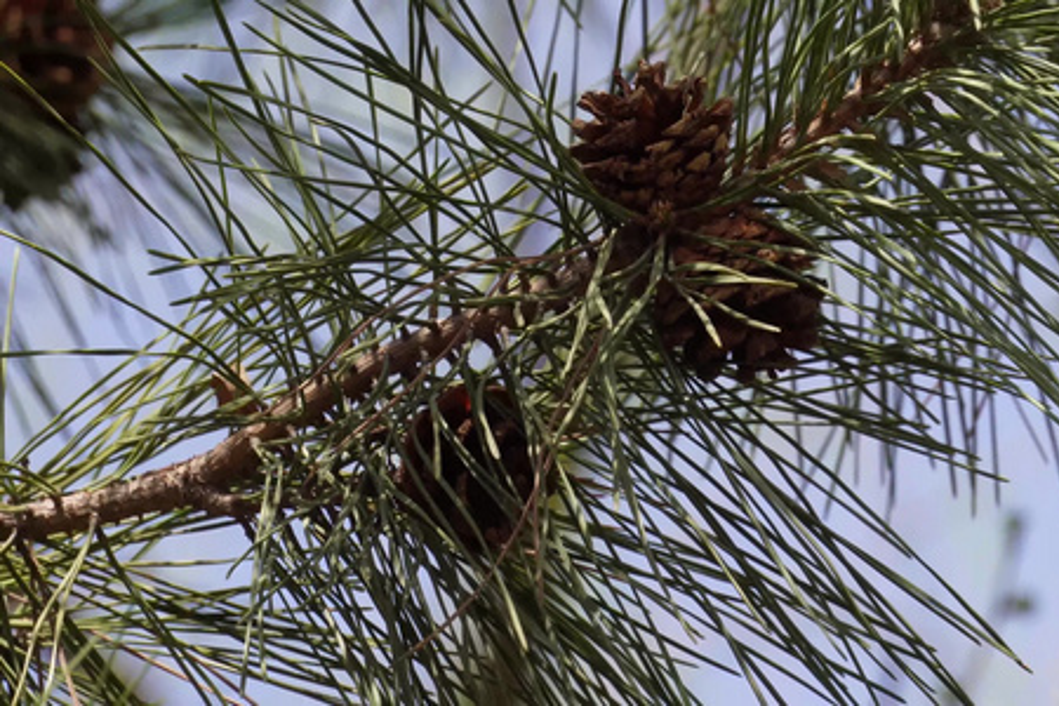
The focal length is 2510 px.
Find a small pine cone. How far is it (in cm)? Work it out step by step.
Position in the image: (737, 300)
Endpoints: (714, 377), (756, 210)
Size in the image = sqrt((756 - 714)**2 + (377 - 210)**2) = 172 px
Real size ~ 5.0 cm
Depth = focal length * real size / size in the image = 2510 * 5.0 / 172 = 73.0 cm
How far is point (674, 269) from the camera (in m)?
0.71
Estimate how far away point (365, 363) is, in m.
0.77
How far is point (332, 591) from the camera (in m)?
0.75
